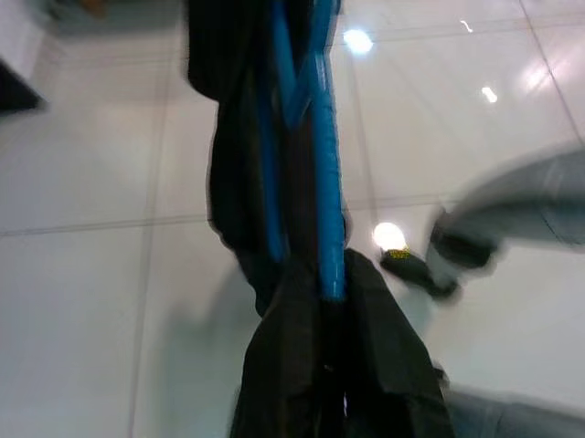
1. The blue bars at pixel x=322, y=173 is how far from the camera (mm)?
Roughly 100 mm from the viewpoint.
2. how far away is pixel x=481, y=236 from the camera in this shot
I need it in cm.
The depth is 46.8 cm.
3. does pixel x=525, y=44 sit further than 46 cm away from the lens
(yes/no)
Yes.
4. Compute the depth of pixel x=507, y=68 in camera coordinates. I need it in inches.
The depth is 40.5 in.
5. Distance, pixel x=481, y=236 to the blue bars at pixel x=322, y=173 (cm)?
It comes to 43.7 cm.
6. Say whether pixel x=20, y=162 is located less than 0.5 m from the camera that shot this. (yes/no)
No.
